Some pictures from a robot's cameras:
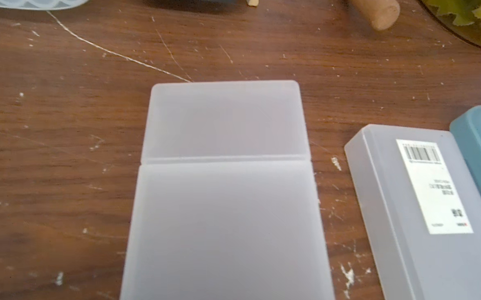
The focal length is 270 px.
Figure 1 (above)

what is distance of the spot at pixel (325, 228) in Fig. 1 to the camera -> Maybe 16.2 centimeters.
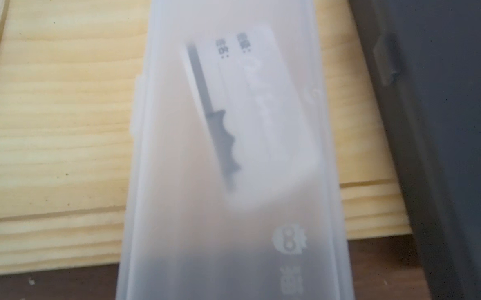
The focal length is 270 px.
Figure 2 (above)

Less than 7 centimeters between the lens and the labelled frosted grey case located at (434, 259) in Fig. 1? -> no
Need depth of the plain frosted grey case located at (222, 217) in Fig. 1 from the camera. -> Roughly 10.7 centimeters from the viewpoint.
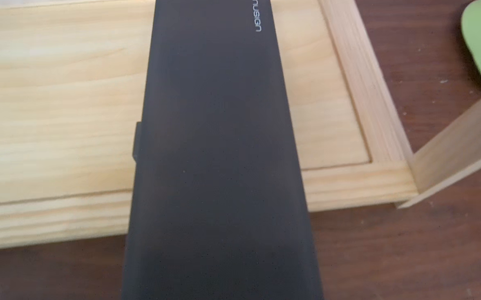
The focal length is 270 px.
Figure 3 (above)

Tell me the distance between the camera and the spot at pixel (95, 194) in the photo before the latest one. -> That's 12.1 centimeters.
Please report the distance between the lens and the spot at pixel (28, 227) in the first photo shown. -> It's 11.8 centimeters away.
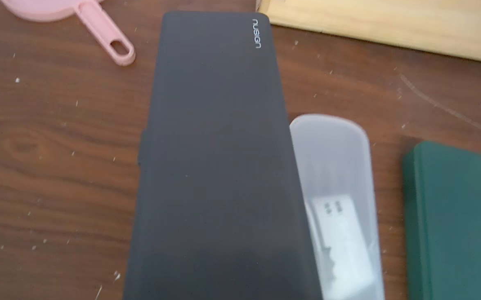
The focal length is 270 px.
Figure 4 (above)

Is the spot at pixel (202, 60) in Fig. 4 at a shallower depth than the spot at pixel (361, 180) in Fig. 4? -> yes
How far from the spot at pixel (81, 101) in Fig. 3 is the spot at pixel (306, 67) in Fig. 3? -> 14.6 centimeters
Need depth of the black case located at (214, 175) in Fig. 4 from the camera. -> 10.7 centimeters.
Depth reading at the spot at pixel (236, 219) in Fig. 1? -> Somewhere near 10.6 centimeters.
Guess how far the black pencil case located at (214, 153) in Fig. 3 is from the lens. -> The camera is 11.3 centimeters from the black pencil case located at (214, 153) in Fig. 3.
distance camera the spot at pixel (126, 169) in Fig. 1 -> Roughly 14.2 centimeters from the viewpoint.
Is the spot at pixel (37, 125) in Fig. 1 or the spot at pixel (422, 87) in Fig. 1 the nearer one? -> the spot at pixel (37, 125) in Fig. 1
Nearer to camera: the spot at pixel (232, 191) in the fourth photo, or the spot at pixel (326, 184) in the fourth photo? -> The nearer one is the spot at pixel (232, 191) in the fourth photo.
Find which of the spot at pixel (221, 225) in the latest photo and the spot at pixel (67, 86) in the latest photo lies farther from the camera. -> The spot at pixel (67, 86) in the latest photo is more distant.
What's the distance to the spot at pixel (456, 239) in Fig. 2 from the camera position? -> Maybe 9.0 centimeters.
